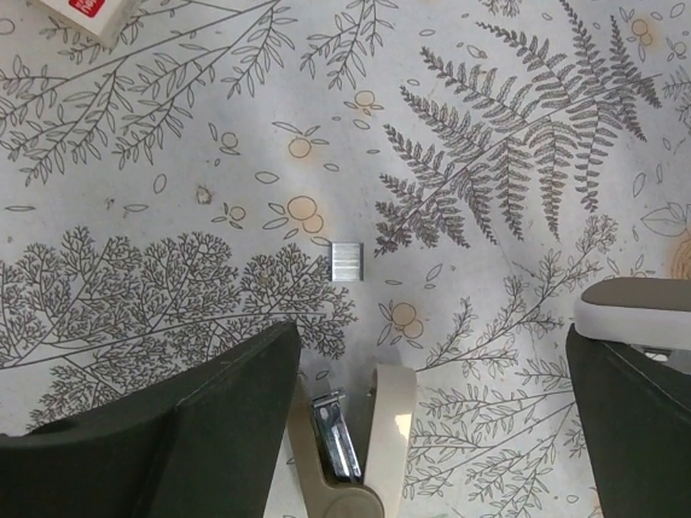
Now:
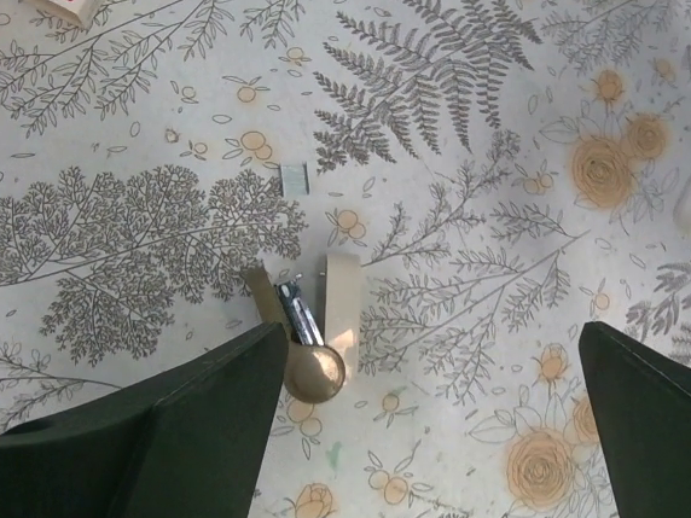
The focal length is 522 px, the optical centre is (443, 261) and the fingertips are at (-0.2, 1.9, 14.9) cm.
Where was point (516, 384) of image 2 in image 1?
[569, 517]
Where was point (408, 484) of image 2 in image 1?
out of view
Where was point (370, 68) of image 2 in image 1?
[453, 124]
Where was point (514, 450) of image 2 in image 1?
out of view
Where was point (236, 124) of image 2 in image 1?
[283, 186]
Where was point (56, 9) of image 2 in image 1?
[73, 21]
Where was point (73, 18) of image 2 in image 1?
[93, 35]
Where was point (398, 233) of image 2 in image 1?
[460, 335]
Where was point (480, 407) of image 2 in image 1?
out of view
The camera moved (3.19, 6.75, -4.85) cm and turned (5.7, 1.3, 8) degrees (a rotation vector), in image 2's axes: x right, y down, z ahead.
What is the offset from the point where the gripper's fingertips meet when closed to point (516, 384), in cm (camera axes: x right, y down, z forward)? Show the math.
Match in image 1: (569, 517)
Lens distortion: small
Corrected for the turn = (569, 517) rotated by (-5.7, -1.3, -8) degrees = (603, 562)
Disparity in y = 562 - 384 = 178 px
Pixels from centre = 562 - 261 = 301 px
Depth = (focal length * move down - pixels from centre * move ahead) / disparity = (522 * 6.75 - 301 * (-4.85)) / 178 = (3523.5 - (-1459.85)) / 178 = 4983.35 / 178 = 28.0 cm
Right of the camera = (x - centre x) * depth / focal length = (516 - 443) * 28.0 / 522 = 3.9 cm
Down from the camera = (y - centre y) * depth / focal length = (384 - 261) * 28.0 / 522 = 6.6 cm
From the fingertips = (right, down, depth) - fingertips = (3.9, 6.6, 28.0) - (-0.2, 1.9, 14.9) = (4.1, 4.7, 13.1) cm
Between the fingers? no
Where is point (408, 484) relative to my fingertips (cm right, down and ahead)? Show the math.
Match in image 1: out of view, so can't triangulate
Estimated depth ≈ 25.4 cm
Right of the camera = (x - centre x) * depth / focal length = (408 - 443) * 25.4 / 522 = -1.7 cm
Down from the camera = (y - centre y) * depth / focal length = (484 - 261) * 25.4 / 522 = 10.9 cm
From the fingertips = (right, down, depth) - fingertips = (-1.7, 10.9, 25.4) - (-0.2, 1.9, 14.9) = (-1.5, 9.0, 10.5) cm
Between the fingers? no
